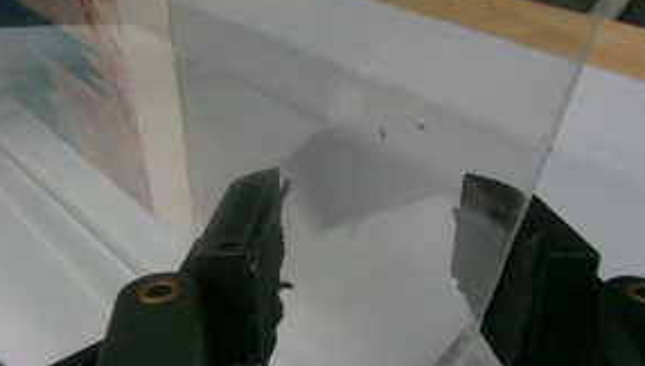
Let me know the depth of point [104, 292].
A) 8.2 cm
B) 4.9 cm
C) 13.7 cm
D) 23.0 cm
D
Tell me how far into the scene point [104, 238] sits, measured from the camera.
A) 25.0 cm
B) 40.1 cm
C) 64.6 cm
A
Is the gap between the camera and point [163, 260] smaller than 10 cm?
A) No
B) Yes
A
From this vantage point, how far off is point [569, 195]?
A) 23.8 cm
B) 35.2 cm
A
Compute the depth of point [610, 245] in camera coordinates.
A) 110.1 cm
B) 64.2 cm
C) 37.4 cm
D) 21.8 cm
D
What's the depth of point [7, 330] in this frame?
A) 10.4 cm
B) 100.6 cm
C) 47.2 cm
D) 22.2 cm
D
